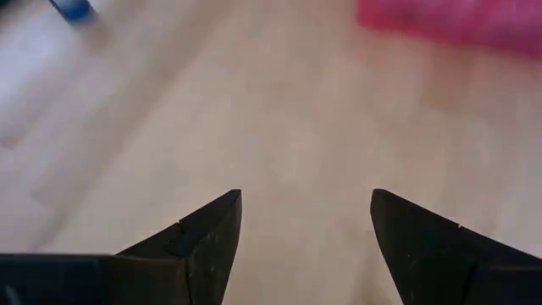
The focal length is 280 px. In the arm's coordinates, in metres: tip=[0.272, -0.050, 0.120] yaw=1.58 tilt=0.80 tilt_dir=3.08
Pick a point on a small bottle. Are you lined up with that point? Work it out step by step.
Small bottle: pixel (78, 13)
Going straight down, the gripper lands at: (275, 247)
Offset right in the picture ≈ -0.228 m
Offset up in the picture ≈ 0.251 m
Picture right, in the arm's axes = (cos(yaw), sin(yaw)) = (cos(1.58), sin(1.58)) = (-0.009, 1.000)
Picture up, in the arm's axes = (-sin(yaw), cos(yaw)) = (-1.000, -0.009)
Move = offset right · picture right + offset up · picture up = -0.228 · (-0.009, 1.000) + 0.251 · (-1.000, -0.009) = (-0.249, -0.230) m
New position = tip + move = (0.272, -0.050) + (-0.249, -0.230) = (0.023, -0.280) m
Length of the move = √((-0.249)² + (-0.230)²) = 0.339 m
Lined up (within 0.02 m)? 0.339 ≥ 0.02, so no
